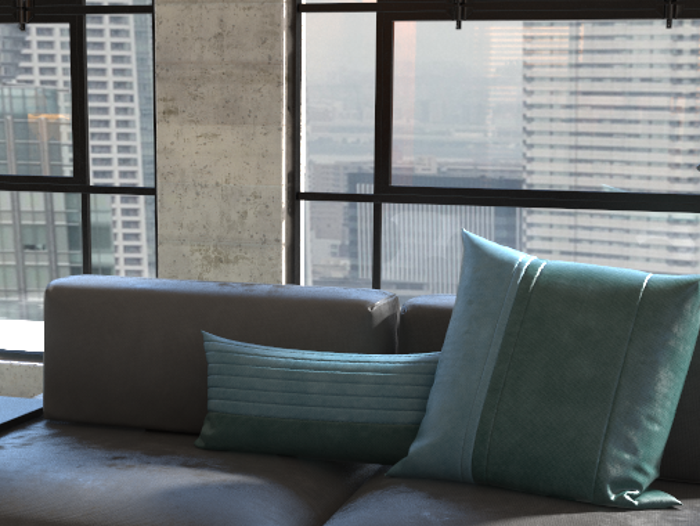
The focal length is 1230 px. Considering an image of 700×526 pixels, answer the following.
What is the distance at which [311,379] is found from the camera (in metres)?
2.41

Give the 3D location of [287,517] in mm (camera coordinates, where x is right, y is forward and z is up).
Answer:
(-112, 2156, -450)

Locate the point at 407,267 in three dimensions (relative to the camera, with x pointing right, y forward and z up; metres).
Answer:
(0.19, 4.15, -0.02)

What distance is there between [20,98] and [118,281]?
197 cm

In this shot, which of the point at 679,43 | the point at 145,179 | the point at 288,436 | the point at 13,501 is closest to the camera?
the point at 13,501

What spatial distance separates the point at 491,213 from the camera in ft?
13.3

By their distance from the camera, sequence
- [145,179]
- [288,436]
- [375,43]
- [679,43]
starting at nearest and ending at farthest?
1. [288,436]
2. [679,43]
3. [375,43]
4. [145,179]

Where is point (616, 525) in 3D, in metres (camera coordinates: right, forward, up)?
(0.44, 1.99, -0.43)

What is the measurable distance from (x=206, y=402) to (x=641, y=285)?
3.18ft

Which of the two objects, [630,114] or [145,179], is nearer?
[630,114]

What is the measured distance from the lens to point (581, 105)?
155 inches

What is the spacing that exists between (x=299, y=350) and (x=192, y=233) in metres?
1.88

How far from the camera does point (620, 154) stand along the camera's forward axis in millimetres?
3914

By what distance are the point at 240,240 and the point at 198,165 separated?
293mm

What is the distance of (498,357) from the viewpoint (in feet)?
7.27

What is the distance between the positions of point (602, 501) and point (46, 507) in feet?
3.22

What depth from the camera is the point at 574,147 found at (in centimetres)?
395

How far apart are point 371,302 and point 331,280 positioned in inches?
65.7

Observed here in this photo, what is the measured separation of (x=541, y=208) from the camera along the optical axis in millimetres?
4003

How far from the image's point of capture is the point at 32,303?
458 cm

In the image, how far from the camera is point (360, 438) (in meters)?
2.36

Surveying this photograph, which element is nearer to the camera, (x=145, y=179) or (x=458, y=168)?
(x=458, y=168)

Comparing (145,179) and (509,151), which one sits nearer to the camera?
(509,151)
